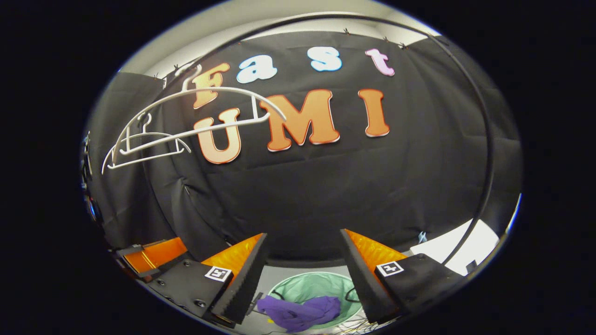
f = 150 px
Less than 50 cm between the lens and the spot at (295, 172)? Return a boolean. false
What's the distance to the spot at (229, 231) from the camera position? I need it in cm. It's roughly 95.5 cm from the lens.
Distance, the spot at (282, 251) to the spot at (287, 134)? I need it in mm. Straight line: 862 mm.
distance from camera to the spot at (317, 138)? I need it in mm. I'd estimate 745 mm.
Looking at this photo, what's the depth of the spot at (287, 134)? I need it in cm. It's 74.2 cm away.
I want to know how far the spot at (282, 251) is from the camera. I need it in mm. Depth: 904 mm.
